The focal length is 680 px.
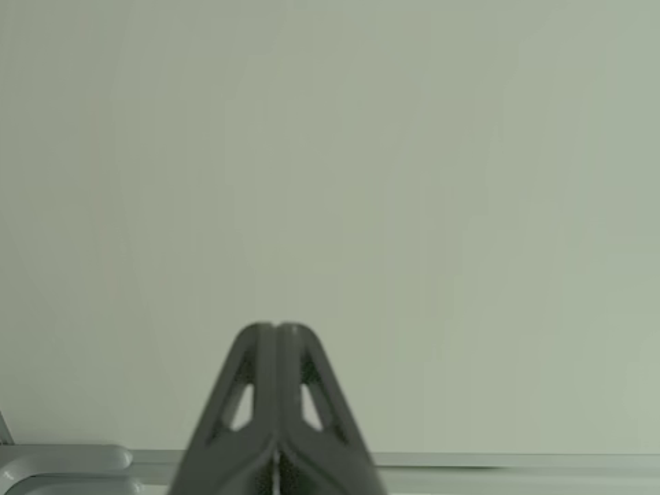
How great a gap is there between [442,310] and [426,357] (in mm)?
68

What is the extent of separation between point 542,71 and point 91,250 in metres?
0.451

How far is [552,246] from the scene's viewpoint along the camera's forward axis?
0.669 meters

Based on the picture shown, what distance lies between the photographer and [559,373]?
762 mm

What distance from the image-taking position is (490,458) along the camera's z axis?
844 mm

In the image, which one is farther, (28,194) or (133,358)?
(133,358)

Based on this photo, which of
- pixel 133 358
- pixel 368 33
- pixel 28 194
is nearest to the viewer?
pixel 368 33

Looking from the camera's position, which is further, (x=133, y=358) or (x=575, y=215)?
(x=133, y=358)

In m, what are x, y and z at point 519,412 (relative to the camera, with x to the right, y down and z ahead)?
(0.220, 0.193, 0.796)

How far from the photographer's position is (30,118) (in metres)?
0.599

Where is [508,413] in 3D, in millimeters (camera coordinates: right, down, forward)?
(208, 195, 800)

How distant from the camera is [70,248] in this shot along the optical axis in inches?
26.63

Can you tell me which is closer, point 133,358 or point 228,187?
point 228,187

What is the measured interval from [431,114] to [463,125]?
0.029m

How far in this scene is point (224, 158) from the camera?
0.622 metres

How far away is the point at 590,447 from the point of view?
82.9 cm

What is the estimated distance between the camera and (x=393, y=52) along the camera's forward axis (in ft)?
1.870

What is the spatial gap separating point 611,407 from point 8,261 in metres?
0.691

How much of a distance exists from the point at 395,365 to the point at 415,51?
34.9 centimetres

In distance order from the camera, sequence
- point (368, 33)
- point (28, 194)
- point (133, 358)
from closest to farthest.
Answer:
point (368, 33)
point (28, 194)
point (133, 358)

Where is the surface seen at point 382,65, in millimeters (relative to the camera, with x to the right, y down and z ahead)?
(42, -149, 575)

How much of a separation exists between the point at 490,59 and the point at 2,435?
73.9 centimetres

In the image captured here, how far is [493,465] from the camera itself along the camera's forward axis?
0.850 m
